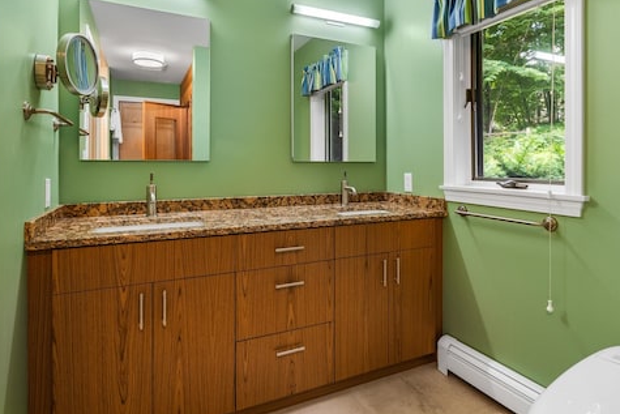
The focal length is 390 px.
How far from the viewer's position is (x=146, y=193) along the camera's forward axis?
6.50 feet

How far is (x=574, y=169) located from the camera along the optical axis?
151cm

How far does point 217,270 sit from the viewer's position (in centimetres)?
161

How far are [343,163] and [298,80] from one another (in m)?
0.60

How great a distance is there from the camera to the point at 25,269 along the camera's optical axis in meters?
1.34

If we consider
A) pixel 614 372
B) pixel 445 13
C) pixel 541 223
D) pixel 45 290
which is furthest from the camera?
pixel 445 13

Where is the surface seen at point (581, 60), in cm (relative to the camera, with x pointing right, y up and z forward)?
(104, 56, 147)

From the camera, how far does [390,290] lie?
2.03m

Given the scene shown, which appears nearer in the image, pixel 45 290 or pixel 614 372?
pixel 614 372

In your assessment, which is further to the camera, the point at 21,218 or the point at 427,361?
the point at 427,361

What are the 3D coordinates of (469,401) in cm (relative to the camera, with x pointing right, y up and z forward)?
(77, -94, 187)

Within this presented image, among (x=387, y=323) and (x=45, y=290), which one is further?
(x=387, y=323)

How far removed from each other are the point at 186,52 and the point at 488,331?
214 cm

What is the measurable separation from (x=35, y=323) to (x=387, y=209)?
68.9 inches

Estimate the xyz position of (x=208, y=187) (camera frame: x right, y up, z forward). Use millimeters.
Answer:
(-566, 110, 2170)

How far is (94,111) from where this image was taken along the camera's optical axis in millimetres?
1875

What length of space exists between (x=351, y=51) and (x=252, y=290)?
167 centimetres

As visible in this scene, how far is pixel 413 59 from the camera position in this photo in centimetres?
236

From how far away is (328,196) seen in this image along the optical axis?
247 cm

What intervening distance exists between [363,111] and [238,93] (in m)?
0.83

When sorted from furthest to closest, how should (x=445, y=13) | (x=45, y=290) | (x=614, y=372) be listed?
(x=445, y=13)
(x=45, y=290)
(x=614, y=372)

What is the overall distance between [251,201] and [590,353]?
1726 millimetres

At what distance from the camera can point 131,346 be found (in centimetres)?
149
